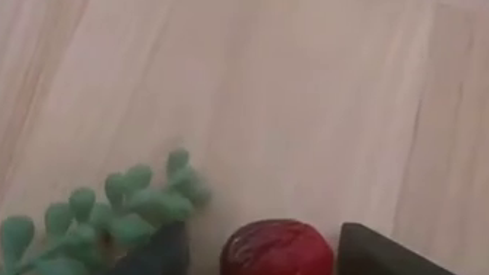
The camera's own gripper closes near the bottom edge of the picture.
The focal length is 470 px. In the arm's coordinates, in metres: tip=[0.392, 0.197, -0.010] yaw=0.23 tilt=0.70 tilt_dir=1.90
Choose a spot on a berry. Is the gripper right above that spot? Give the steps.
Berry: pixel (277, 268)
Spot straight below the gripper: (265, 258)
Offset right in the picture ≈ 0.002 m
Offset up in the picture ≈ -0.005 m
Picture right, in the arm's axes = (cos(yaw), sin(yaw)) = (cos(0.23), sin(0.23)) = (0.974, 0.228)
Picture up, in the arm's axes = (-sin(yaw), cos(yaw)) = (-0.228, 0.974)
Move = offset right * picture right + offset up * picture up = 0.002 * (0.974, 0.228) + (-0.005) * (-0.228, 0.974) = (0.003, -0.004) m
Goal = tip + move = (0.392, 0.197) + (0.003, -0.004) = (0.395, 0.193) m
Distance to move = sqrt(0.003^2 + (-0.004)^2) = 0.005 m
Lined up (within 0.02 m)? 0.005 < 0.02, so yes
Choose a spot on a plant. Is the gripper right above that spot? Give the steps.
Plant: pixel (45, 246)
Spot straight below the gripper: (265, 258)
Offset right in the picture ≈ -0.050 m
Offset up in the picture ≈ 0.002 m
Picture right, in the arm's axes = (cos(yaw), sin(yaw)) = (cos(0.23), sin(0.23)) = (0.974, 0.228)
Picture up, in the arm's axes = (-sin(yaw), cos(yaw)) = (-0.228, 0.974)
Move = offset right * picture right + offset up * picture up = -0.050 * (0.974, 0.228) + 0.002 * (-0.228, 0.974) = (-0.049, -0.009) m
Goal = tip + move = (0.392, 0.197) + (-0.049, -0.009) = (0.343, 0.188) m
Distance to move = sqrt((-0.049)^2 + (-0.009)^2) = 0.050 m
Lined up (within 0.02 m)? 0.050 >= 0.02, so no
